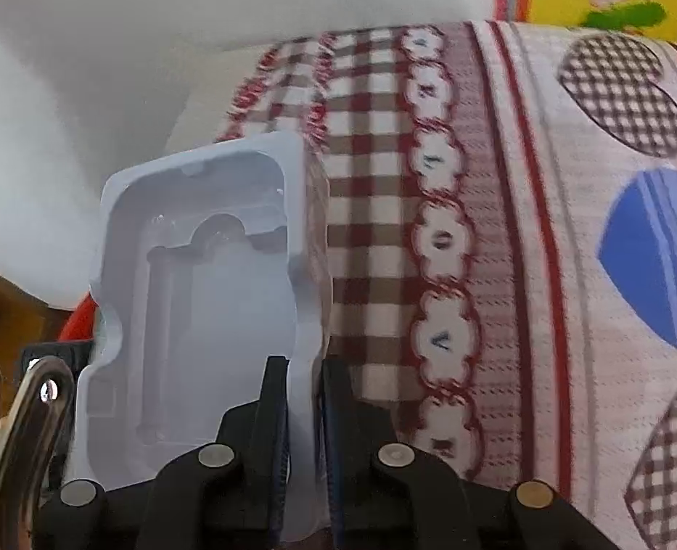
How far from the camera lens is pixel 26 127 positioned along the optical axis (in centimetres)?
35.4

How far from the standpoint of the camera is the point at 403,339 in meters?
0.162

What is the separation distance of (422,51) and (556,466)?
0.200m

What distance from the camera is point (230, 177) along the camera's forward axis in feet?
0.470

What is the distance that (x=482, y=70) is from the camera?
198 mm

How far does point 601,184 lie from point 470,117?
0.066m

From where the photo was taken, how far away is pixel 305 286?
118 millimetres

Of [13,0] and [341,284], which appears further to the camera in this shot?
[13,0]

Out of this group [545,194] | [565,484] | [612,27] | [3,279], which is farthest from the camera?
[3,279]

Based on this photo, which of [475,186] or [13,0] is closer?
[475,186]

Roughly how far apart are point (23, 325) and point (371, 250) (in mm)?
1288

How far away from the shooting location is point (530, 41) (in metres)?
0.199

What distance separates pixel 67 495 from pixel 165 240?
0.360 ft

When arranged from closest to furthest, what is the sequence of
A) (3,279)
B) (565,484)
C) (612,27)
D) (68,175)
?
(565,484), (612,27), (68,175), (3,279)

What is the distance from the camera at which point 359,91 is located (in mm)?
207

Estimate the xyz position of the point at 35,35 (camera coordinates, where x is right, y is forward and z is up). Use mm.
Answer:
(-229, 248, 182)

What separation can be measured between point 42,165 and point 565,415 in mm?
527

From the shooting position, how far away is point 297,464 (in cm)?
10.2

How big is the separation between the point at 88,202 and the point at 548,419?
0.535 m

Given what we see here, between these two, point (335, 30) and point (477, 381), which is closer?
point (477, 381)

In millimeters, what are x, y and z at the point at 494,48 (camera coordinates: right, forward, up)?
(83, 202, 116)

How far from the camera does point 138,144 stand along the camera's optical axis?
0.373 meters

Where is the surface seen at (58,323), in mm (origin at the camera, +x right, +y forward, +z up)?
(-790, 1092, -148)
